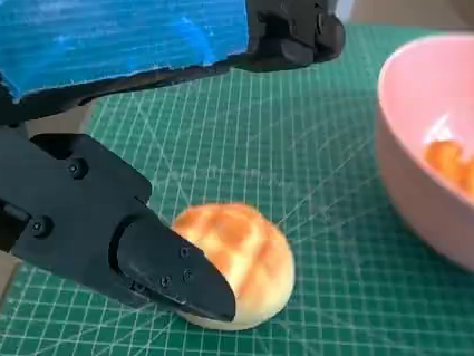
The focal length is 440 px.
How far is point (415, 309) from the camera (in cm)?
26.7
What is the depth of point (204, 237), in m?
0.236
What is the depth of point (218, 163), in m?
0.341
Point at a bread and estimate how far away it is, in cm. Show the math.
Position in the image: (238, 239)
Edge pixels: (229, 205), (241, 328)
Size in the image = √((241 - 229)² + (328 - 205)²) = 124 px
Real size ≈ 6.6 cm
Distance from the camera = focal length · real size / size in the image = 440 · 6.6 / 124 = 23.4 cm
